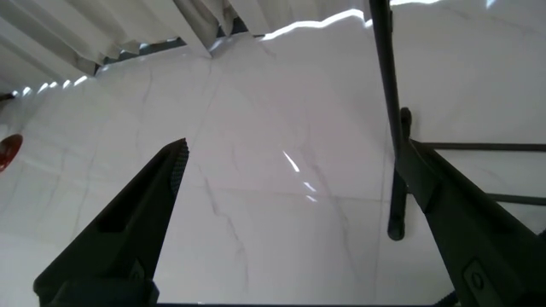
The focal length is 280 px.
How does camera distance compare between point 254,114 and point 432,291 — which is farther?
point 254,114

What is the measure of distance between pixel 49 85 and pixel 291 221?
2434mm

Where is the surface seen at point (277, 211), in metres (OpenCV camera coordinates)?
(0.025, 0.182, 0.907)

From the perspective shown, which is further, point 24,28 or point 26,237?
point 24,28

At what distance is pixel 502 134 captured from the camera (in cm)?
74.3

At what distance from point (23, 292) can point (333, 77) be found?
1611mm

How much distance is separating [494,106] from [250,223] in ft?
2.67

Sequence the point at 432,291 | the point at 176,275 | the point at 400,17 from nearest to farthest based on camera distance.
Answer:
the point at 432,291 → the point at 176,275 → the point at 400,17

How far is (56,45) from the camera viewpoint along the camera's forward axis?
1819 mm

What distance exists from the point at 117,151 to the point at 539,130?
165.0 cm

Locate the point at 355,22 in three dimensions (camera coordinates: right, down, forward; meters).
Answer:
(0.366, -0.569, 1.178)

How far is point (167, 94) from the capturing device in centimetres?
148.3

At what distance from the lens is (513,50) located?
2.755 feet

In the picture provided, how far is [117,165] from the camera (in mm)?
1367

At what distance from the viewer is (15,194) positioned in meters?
1.64

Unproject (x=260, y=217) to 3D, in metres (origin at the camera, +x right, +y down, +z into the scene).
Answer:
(-0.031, 0.205, 0.921)

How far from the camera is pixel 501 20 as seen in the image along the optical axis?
0.90 meters

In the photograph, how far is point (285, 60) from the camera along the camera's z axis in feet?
4.08

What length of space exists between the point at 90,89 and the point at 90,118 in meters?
0.33

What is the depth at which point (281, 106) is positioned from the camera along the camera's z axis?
1.12m

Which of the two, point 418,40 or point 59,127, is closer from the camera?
point 418,40

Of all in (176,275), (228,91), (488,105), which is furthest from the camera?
(228,91)

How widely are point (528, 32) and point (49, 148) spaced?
2.39 metres
